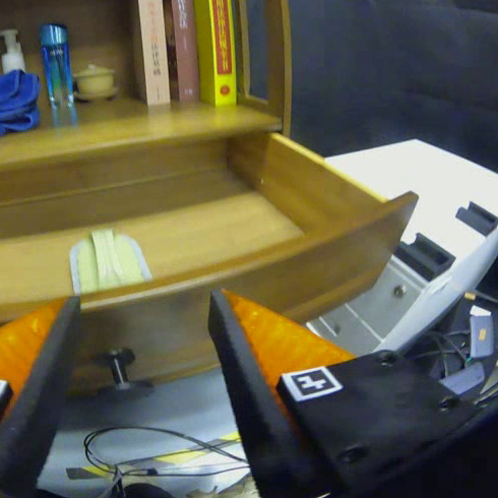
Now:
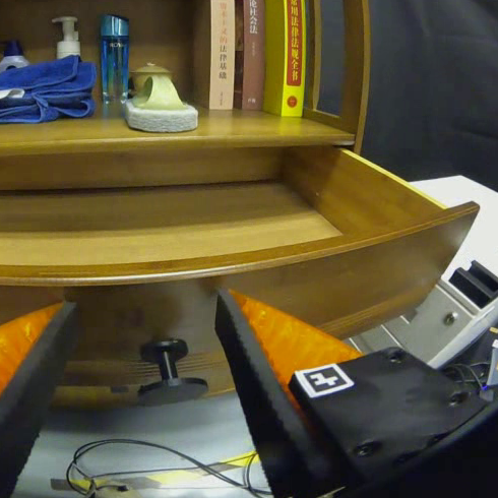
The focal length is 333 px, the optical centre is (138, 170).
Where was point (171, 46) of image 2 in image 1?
[110, 45]
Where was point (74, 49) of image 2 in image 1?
[18, 61]
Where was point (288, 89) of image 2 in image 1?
[219, 79]
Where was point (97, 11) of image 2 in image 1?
[35, 21]
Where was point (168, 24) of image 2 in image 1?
[105, 24]
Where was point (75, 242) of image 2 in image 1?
[36, 244]
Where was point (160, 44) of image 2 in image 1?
[99, 44]
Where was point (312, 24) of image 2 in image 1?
[239, 15]
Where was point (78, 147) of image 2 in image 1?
[22, 163]
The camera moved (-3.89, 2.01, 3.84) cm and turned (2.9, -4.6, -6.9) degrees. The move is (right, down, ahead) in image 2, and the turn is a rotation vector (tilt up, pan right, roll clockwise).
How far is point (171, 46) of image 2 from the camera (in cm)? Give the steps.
Same point in image 1: (110, 45)
Lens distortion: too large to triangulate
Depth by eye ~ 63.5 cm
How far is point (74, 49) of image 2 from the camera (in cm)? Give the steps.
Same point in image 1: (18, 61)
Lens distortion: too large to triangulate
Depth by eye ~ 58.2 cm
